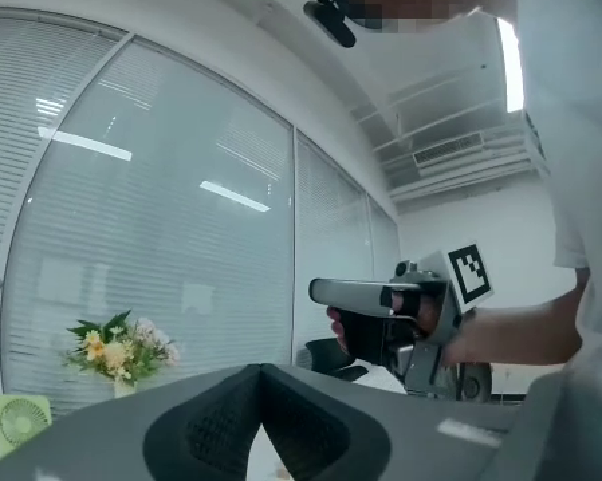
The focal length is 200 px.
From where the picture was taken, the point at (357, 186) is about 1.96 m away.
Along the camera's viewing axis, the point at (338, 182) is 1.64 m out.
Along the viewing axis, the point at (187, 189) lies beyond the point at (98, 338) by 0.41 m.
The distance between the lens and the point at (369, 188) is 2.19 m.
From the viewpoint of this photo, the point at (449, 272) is 0.18 m away.
